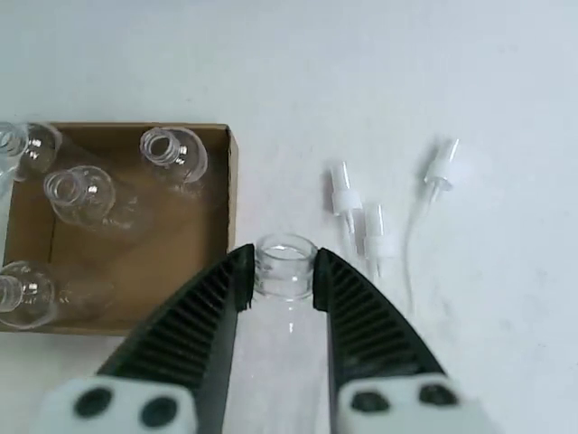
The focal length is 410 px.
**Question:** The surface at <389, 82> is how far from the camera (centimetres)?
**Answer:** 37.6 centimeters

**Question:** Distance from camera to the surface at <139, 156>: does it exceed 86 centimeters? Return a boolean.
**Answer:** False

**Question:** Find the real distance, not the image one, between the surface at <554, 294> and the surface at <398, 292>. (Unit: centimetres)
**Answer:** 12.4 centimeters

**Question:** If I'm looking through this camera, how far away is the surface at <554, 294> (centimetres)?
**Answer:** 32.9 centimeters

